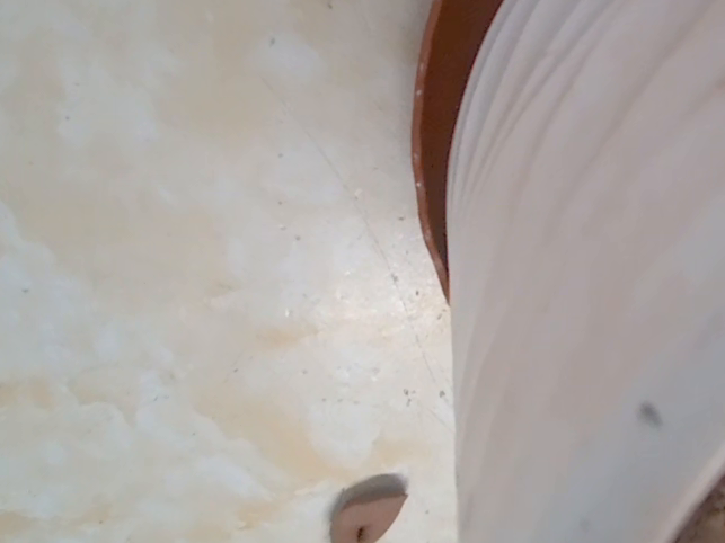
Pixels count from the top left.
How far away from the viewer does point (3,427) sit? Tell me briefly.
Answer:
Point (3,427) sits 26.7 cm from the camera.
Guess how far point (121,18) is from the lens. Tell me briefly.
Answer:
The photo places point (121,18) at a depth of 20.0 cm.
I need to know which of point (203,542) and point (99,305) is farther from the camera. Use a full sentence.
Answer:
Of point (203,542) and point (99,305), the one with the larger depth is point (203,542).
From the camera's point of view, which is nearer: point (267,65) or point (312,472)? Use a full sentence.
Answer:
Comparing point (267,65) with point (312,472), the nearer to the camera is point (267,65).
